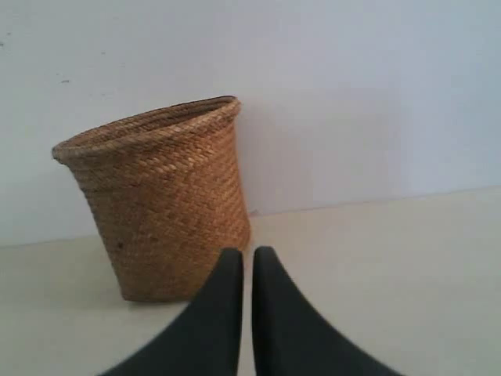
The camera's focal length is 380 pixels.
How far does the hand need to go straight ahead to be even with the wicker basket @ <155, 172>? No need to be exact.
32 cm.
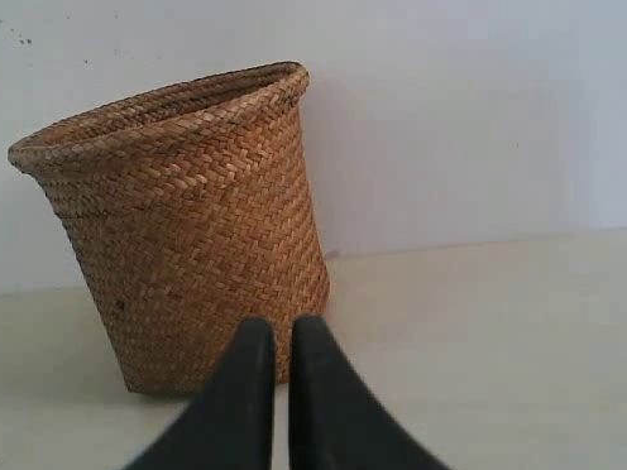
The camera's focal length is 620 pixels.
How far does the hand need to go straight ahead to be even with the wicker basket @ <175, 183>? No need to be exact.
32 cm.
